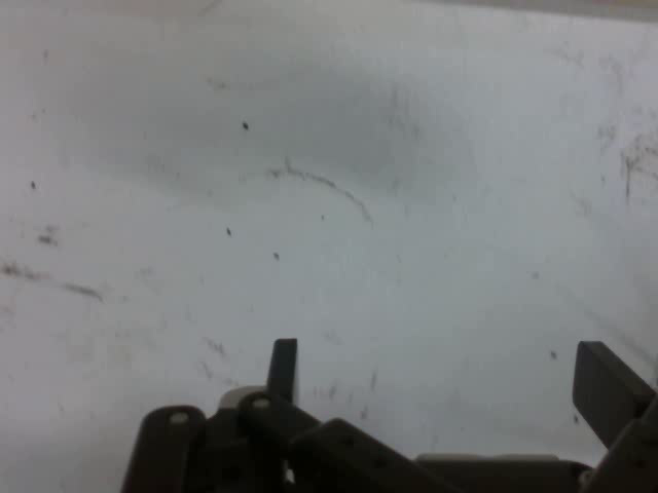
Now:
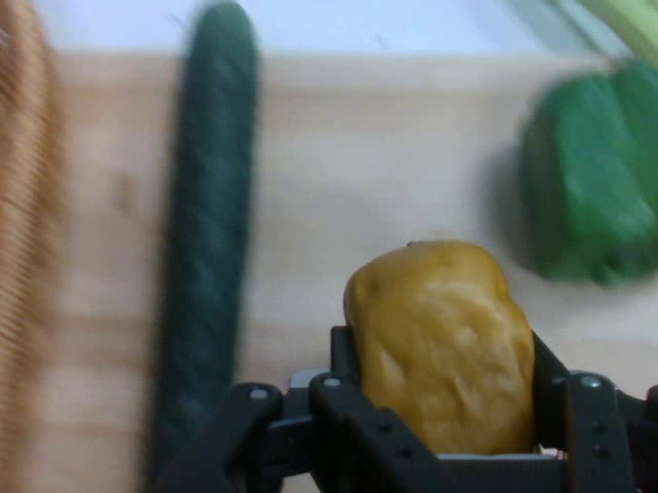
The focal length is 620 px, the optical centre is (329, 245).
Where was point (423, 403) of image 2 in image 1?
out of view
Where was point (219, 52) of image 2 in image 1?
out of view
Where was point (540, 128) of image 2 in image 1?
out of view
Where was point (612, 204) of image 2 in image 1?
out of view
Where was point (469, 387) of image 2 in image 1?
out of view
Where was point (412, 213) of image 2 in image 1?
out of view
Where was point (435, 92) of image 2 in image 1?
out of view
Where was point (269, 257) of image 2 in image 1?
out of view
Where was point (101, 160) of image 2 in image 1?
out of view
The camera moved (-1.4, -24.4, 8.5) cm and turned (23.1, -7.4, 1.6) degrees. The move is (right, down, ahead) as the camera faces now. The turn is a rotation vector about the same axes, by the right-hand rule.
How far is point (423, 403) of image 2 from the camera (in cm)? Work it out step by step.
Same point in image 1: out of view, so can't triangulate
Depth by eye: about 14.4 cm
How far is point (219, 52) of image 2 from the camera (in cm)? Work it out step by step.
Same point in image 1: out of view, so can't triangulate
Depth by eye: about 28.6 cm
